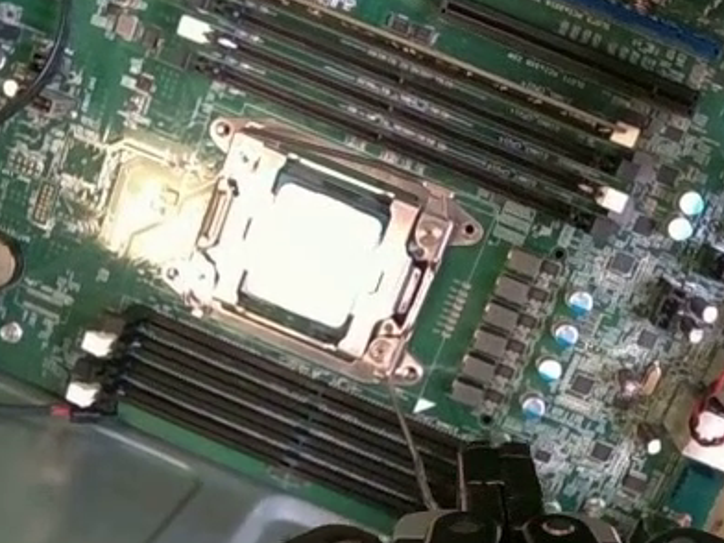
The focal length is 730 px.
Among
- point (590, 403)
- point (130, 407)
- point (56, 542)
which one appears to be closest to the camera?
point (56, 542)

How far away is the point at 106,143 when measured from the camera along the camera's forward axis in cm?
27.3

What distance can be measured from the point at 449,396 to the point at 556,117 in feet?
0.35

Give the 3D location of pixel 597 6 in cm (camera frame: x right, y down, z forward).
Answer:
(7.7, -8.7, 22.8)

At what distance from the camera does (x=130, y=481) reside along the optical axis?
0.859 feet

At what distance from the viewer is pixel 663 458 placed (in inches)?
10.08

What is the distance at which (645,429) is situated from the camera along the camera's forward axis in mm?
251

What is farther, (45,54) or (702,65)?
(45,54)

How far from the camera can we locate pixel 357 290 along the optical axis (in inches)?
10.16

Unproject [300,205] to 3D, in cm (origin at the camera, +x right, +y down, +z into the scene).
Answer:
(-2.1, -2.3, 25.6)

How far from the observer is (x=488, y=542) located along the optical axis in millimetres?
104

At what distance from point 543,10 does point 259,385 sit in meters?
0.17

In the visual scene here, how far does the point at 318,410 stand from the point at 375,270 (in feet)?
0.19

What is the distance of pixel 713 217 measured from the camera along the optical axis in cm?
23.8

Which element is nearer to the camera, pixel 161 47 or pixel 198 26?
pixel 198 26

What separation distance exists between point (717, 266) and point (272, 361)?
160mm

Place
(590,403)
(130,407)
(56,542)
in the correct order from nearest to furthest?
1. (56,542)
2. (590,403)
3. (130,407)

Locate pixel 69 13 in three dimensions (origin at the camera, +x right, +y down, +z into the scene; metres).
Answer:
(-0.097, -0.086, 0.250)

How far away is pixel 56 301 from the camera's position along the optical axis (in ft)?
0.95

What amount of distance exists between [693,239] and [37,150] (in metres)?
0.24

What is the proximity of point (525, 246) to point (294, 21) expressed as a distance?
0.11 m

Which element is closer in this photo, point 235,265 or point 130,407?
point 235,265

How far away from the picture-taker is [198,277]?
271 mm
